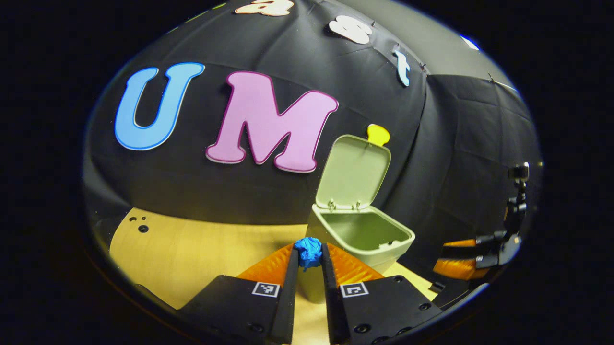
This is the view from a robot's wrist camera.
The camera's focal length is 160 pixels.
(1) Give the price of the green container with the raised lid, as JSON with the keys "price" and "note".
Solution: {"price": null, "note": "The price can't be told from the photo."}
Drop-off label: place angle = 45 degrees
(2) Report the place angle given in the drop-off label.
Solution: 45 degrees
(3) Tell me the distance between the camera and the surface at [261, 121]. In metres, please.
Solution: 0.367 m
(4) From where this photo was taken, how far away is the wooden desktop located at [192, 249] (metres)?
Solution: 0.342 m
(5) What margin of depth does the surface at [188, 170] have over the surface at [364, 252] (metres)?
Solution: 0.157 m
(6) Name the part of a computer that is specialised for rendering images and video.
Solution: The graphics processing unit (GPU)
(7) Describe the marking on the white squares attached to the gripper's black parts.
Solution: Black-and-white fiducial-style code patterns
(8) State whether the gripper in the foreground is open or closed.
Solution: Closed on a crumpled blue object
